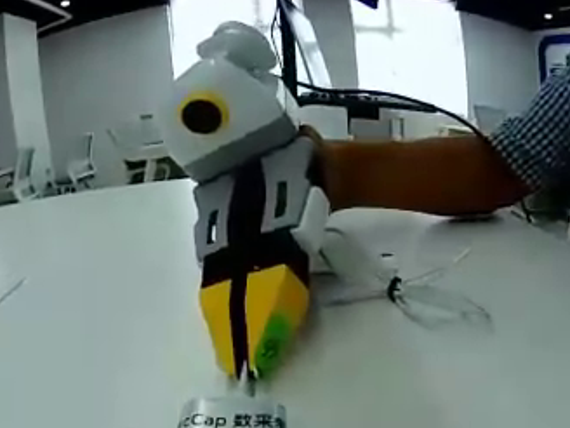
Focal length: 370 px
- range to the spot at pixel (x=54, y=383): 155 millimeters
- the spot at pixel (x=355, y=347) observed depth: 193 millimeters
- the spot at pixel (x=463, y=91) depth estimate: 4360 millimeters
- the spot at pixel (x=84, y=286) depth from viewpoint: 273 millimeters
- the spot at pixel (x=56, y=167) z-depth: 4445 millimeters
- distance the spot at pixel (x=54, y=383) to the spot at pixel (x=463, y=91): 5240 millimeters
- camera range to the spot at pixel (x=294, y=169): 210 millimeters
